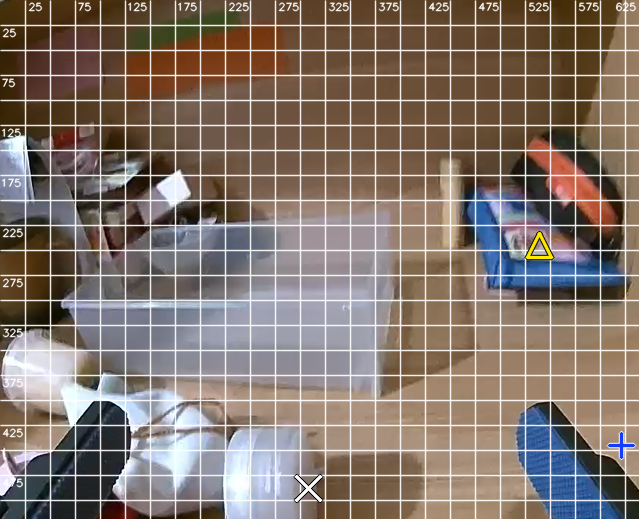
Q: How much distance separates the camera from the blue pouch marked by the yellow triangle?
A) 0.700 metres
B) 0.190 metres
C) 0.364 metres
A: C
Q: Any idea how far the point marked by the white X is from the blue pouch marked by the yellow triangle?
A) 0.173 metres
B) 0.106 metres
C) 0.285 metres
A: C
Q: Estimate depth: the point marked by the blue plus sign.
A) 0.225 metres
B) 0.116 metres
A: A
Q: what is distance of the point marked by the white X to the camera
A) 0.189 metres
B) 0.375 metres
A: A
